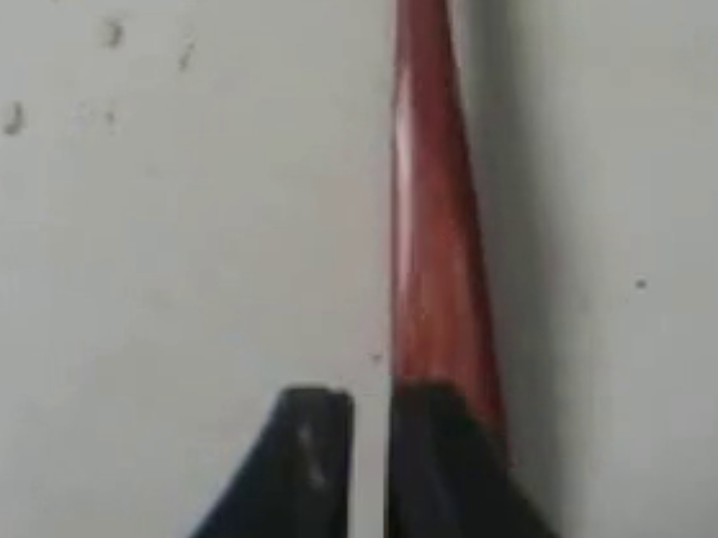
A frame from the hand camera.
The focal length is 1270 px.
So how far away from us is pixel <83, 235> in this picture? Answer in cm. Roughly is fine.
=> 18 centimetres.
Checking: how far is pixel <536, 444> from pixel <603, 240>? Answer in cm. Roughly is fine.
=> 3 centimetres.
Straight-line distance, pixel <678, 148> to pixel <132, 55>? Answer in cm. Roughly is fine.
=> 8 centimetres.
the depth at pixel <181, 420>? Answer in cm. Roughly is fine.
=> 17 centimetres.
